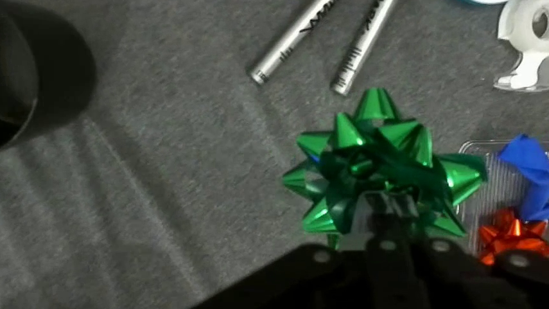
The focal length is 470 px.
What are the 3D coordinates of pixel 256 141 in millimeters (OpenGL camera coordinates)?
(-13, 10, -361)

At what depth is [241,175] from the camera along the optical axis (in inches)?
14.40

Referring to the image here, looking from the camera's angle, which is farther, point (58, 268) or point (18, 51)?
point (58, 268)

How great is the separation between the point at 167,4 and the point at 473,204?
11.15 inches

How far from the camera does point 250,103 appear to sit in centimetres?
35.6

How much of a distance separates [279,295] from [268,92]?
0.264 meters

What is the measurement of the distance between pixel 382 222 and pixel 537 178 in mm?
266

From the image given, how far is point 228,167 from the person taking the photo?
364mm

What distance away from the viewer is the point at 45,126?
29.6cm

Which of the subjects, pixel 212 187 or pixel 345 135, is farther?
pixel 212 187

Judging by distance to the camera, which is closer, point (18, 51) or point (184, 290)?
point (18, 51)

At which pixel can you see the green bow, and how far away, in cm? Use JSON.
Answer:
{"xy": [371, 155], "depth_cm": 16.9}

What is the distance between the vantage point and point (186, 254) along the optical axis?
1.230ft

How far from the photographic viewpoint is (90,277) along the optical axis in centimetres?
37.4

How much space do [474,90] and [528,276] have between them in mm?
288

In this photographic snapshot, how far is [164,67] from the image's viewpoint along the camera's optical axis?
0.347 m

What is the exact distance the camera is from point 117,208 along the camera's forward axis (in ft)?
1.196

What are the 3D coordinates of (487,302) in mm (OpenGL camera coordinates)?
(43, -30, -92)
